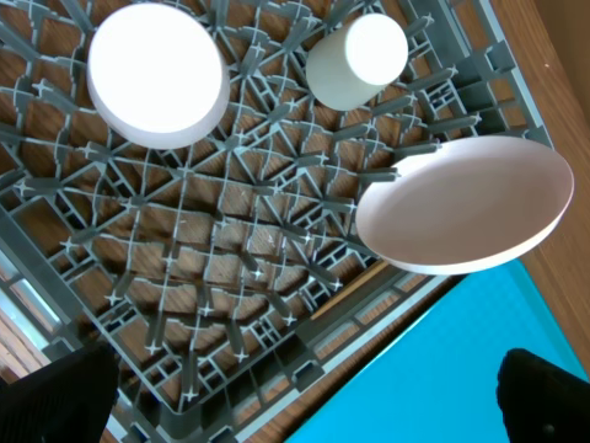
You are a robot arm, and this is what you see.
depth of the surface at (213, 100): 30.5 centimetres
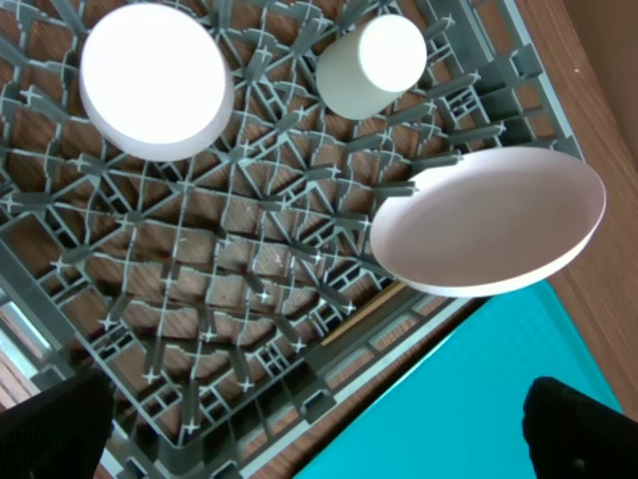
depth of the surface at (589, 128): 54.6 centimetres
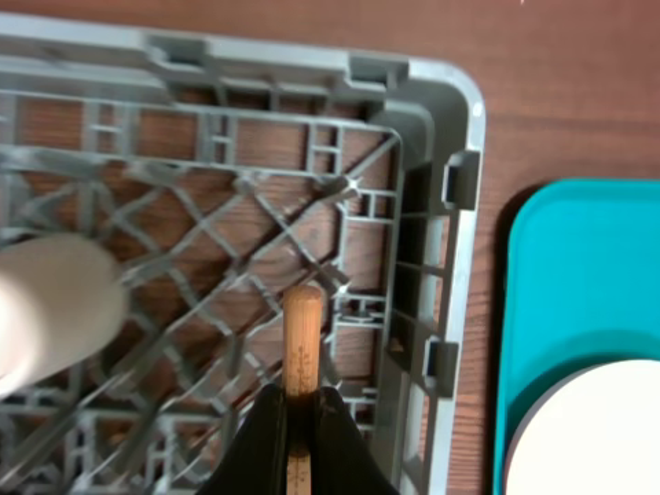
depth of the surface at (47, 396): 27.9 centimetres
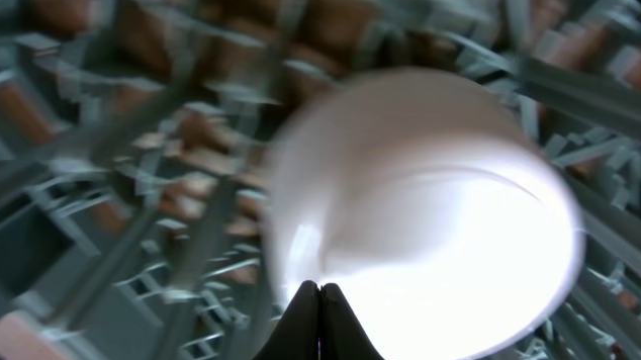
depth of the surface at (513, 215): 9.4 centimetres
